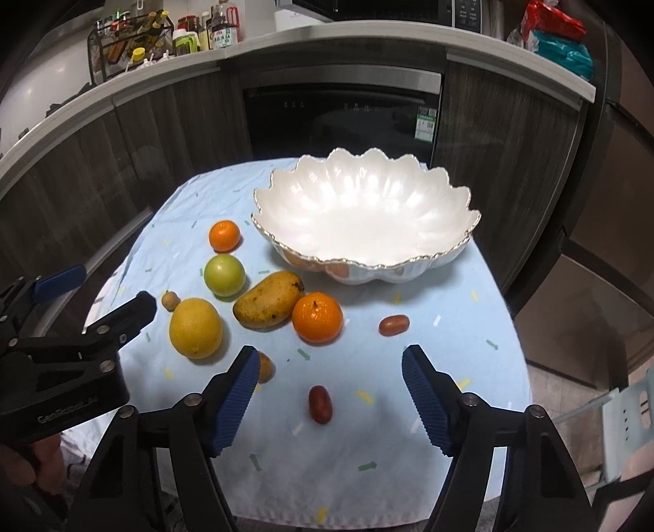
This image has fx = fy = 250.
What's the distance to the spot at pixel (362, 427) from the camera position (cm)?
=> 18.0 centimetres.
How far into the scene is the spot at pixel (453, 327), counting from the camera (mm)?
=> 236 millimetres.
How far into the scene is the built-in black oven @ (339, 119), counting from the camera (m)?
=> 0.554 metres.
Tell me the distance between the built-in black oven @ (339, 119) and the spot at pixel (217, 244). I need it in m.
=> 0.475 metres.
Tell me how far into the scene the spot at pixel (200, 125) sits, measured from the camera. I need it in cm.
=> 57.5 centimetres.
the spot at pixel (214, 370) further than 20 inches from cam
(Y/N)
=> N.
